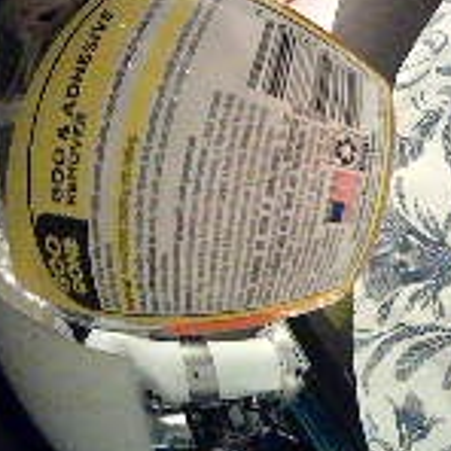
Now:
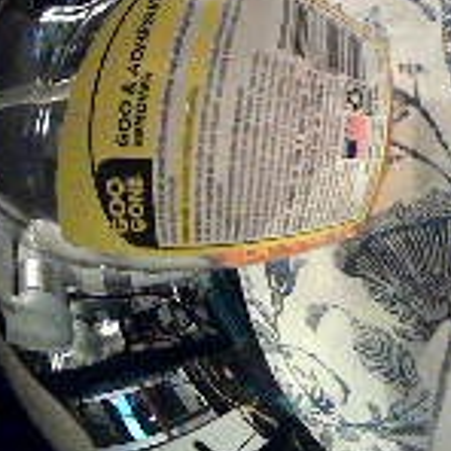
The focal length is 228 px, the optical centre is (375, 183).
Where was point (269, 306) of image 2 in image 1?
[396, 445]
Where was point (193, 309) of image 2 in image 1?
[269, 416]
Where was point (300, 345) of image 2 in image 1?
out of view
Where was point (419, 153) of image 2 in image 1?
out of view
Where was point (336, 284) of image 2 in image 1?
out of view
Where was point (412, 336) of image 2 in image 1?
out of view
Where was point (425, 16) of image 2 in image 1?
out of view
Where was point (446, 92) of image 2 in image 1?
out of view
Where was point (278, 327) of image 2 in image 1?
out of view
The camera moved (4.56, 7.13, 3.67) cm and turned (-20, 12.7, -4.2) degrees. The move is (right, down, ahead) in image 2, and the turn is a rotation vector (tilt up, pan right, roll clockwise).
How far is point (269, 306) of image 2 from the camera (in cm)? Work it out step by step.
In image 1: (396, 445)
Lens distortion: too large to triangulate
Depth ≈ 14.1 cm
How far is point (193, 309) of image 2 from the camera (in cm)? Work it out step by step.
In image 1: (269, 416)
Lens distortion: too large to triangulate
Depth ≈ 32.7 cm
